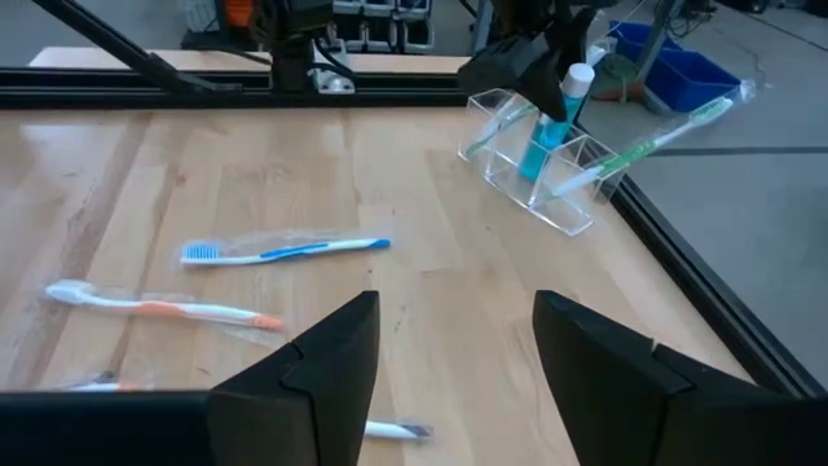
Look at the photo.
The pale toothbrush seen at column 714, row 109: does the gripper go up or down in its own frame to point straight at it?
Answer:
Up.
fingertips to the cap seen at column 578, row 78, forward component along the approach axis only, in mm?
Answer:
306 mm.
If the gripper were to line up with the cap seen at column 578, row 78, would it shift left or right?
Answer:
Right.
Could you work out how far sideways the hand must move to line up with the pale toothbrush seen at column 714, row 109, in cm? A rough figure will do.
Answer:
25 cm to the right.
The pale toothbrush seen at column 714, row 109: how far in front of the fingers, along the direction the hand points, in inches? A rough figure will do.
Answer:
11 in.
